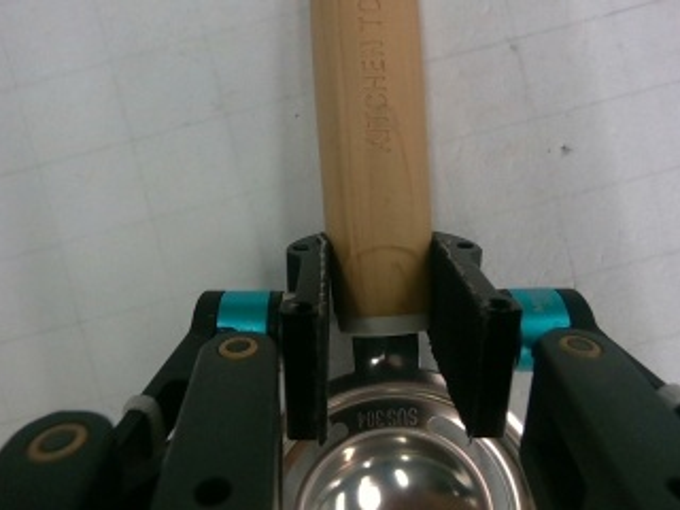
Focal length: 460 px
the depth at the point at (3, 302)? Seen from the camera, the point at (3, 302) lies at a depth of 11.1 cm.
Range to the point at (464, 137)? Seen from the camera, the point at (464, 137) lies at a depth of 11.0 cm.
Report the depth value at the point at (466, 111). The point at (466, 111) sits 11.0 cm from the camera.
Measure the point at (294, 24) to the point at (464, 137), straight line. Taking depth into account, the point at (294, 24) and the point at (464, 137) are 4.8 cm apart.
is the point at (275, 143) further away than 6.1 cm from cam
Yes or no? Yes.
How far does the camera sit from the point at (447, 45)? From the lens, the point at (447, 45) is about 10.9 cm away.
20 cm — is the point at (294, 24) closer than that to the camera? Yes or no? Yes.
